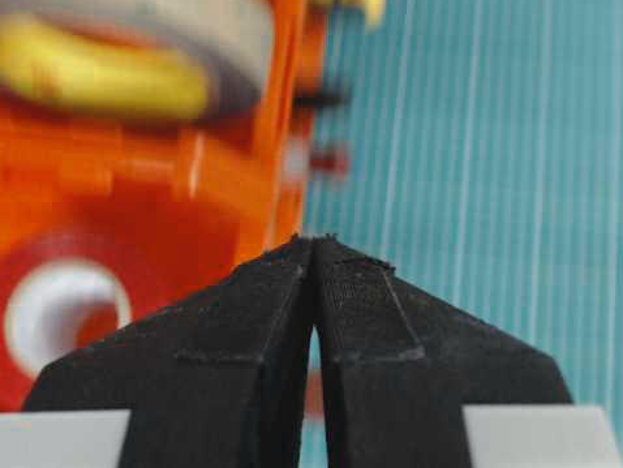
Query: how about pixel <239, 89>, is it farther than 68 centimeters from the camera
Result: No.
Query: Pixel <21, 42> or pixel <518, 127>: which one is nearer the camera? Reply in plain English.
Result: Pixel <21, 42> and pixel <518, 127> differ in depth, and the closer of them is pixel <21, 42>.
Query: Need depth of the rack at <98, 171> from the camera. I need it in centimeters. Reply in plain English.
Result: From the viewpoint of this photo, the rack at <98, 171> is 27.0 centimeters away.
Query: Any idea how far pixel <567, 200> is from the rack at <98, 171>? I need it in centimeters. Reply in plain English.
Result: Taking depth into account, pixel <567, 200> and the rack at <98, 171> are 37.2 centimeters apart.
Query: Out of pixel <545, 16> and pixel <224, 210>, which is closer in? Reply in plain English.
Result: From the camera's viewpoint, the closer of pixel <545, 16> and pixel <224, 210> is pixel <224, 210>.
Query: For this image, determine the depth of pixel <424, 104>. I need it in centimeters. Reply in plain English.
Result: Pixel <424, 104> sits 57.8 centimeters from the camera.
Query: Tell me how far into the scene pixel <567, 200> sits, measured from the camera. I need it in centimeters. Reply in plain English.
Result: The camera is separated from pixel <567, 200> by 55.3 centimeters.
